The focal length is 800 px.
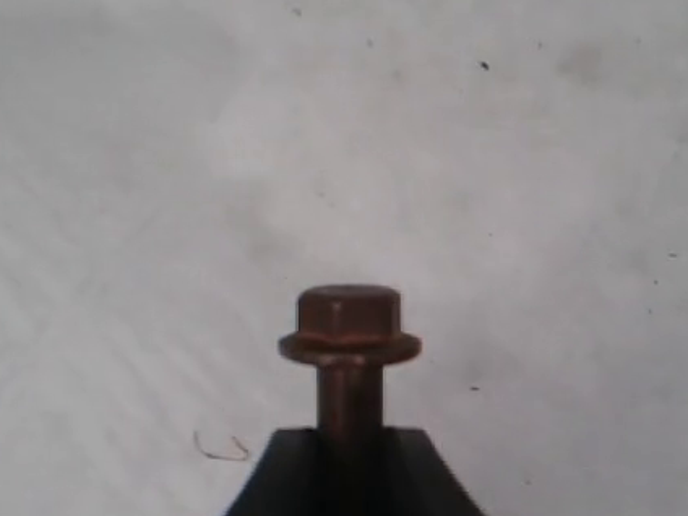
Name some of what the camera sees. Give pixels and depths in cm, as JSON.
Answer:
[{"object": "bolt", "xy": [351, 341], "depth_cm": 10.6}]

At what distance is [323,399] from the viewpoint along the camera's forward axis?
0.350ft

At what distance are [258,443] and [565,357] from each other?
85 millimetres

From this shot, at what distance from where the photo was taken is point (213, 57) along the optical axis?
228mm

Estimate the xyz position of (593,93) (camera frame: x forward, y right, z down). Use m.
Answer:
(0.236, 0.073, -0.048)

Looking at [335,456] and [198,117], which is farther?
[198,117]

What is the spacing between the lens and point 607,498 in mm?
210

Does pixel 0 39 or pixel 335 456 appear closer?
pixel 335 456

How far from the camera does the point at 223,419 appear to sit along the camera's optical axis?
0.206 meters

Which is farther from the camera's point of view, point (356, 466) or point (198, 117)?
point (198, 117)

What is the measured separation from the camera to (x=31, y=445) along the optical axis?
7.89 inches

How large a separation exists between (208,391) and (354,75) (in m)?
0.098

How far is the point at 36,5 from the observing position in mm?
227

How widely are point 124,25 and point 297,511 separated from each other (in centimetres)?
17.7

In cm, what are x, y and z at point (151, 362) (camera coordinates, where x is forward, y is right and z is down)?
(20.8, -5.0, 2.7)

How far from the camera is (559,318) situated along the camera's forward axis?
8.64 inches

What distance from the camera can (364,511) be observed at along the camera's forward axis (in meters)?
0.104

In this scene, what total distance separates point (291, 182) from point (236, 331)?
44mm
